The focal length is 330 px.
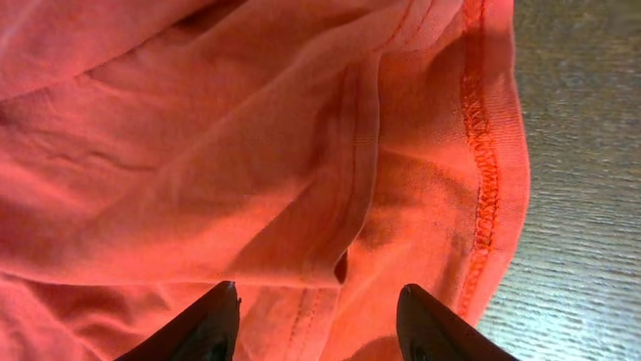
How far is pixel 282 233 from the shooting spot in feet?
0.472

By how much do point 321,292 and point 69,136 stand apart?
0.497 ft

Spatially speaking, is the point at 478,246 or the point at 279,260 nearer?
the point at 478,246

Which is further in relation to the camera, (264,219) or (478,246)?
(264,219)

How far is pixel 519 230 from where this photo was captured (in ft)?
0.389

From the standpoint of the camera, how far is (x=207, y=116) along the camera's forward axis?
14.5 cm

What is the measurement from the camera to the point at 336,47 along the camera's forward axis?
122mm

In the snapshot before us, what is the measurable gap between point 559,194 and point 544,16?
0.199 feet

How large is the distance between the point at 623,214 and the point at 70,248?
0.814ft

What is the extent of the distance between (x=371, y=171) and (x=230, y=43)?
7.8cm

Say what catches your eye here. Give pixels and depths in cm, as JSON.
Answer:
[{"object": "stitched hem", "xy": [481, 130], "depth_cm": 11.6}]

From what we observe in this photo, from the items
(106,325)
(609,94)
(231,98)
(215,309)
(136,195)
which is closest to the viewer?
(215,309)

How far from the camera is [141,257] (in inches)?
6.37

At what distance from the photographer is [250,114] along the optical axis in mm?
138

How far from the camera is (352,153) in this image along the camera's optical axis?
0.130m

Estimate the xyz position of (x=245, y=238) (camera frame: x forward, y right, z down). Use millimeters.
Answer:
(150, -33, 27)

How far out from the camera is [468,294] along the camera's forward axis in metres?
0.127

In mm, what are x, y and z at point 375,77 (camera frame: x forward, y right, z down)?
(124, 22, -39)
